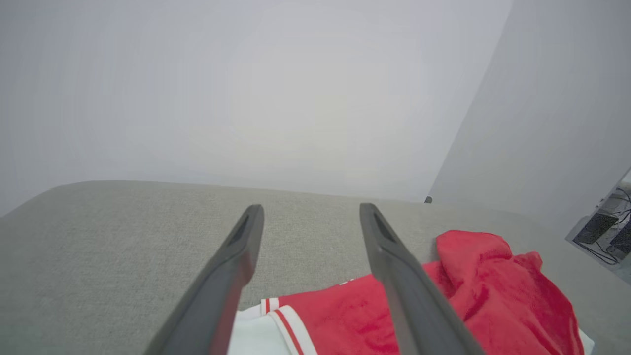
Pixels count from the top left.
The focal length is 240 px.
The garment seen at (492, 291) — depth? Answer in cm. Around 26.5 centimeters.
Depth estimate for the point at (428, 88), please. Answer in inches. Around 25.0 inches.
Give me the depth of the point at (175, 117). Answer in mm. Around 567 millimeters.
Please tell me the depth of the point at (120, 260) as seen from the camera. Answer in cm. Around 26.4 centimeters.
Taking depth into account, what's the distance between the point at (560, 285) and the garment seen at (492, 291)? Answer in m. Around 0.214 meters.
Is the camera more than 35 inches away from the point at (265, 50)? No.
